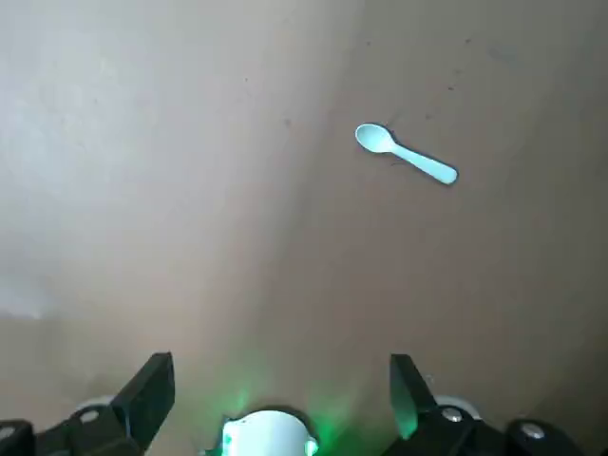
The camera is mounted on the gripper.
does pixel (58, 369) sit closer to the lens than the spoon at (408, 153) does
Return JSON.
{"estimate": false}
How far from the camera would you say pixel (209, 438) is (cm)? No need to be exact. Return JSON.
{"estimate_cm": 73}
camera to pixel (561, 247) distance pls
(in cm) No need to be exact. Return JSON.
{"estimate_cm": 55}
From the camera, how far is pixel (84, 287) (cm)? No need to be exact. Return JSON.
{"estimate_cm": 58}
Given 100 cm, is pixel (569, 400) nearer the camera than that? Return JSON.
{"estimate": true}
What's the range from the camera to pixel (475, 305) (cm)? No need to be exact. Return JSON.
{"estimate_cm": 60}
